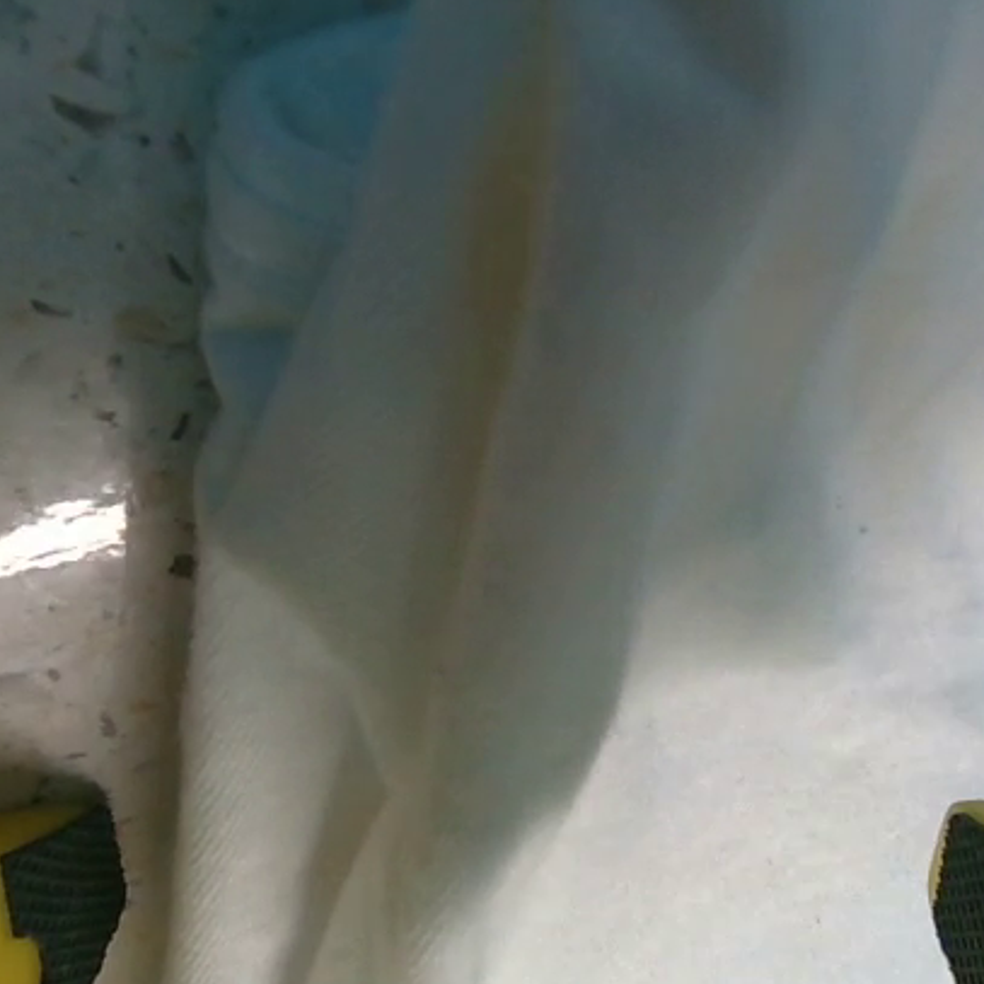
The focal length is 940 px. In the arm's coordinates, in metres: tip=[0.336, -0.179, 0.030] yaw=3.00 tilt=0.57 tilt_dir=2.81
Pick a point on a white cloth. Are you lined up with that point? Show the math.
White cloth: pixel (753, 472)
Going straight down, the gripper lands at: (510, 839)
Error right in the picture ≈ 0.038 m
Error up in the picture ≈ 0.026 m
Picture right, in the arm's axes = (cos(yaw), sin(yaw)) = (cos(3.00), sin(3.00)) = (-0.990, 0.141)
Picture up, in the arm's axes = (-sin(yaw), cos(yaw)) = (-0.141, -0.990)
Move = error right × picture right + error up × picture up = 0.038 × (-0.990, 0.141) + 0.026 × (-0.141, -0.990) = (-0.041, -0.020) m
New position = tip + move = (0.336, -0.179) + (-0.041, -0.020) = (0.295, -0.199) m
Distance to move = √((-0.041)² + (-0.020)²) = 0.046 m
Lined up (within 0.02 m)? 0.046 ≥ 0.02, so no
